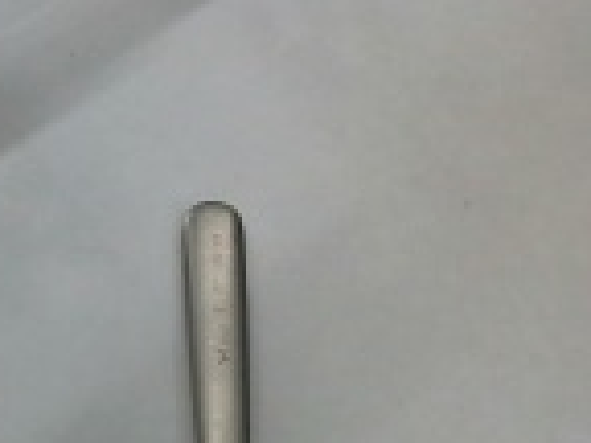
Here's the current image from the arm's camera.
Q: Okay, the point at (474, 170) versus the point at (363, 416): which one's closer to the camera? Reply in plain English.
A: The point at (363, 416), it seems.
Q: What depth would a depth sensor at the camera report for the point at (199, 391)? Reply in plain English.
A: The depth is 173 millimetres.
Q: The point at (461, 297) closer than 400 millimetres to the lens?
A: yes
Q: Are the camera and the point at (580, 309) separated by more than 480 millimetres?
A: no
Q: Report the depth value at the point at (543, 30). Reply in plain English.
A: It's about 241 millimetres away.
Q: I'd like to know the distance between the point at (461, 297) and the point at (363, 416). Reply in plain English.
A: 37 millimetres or so.
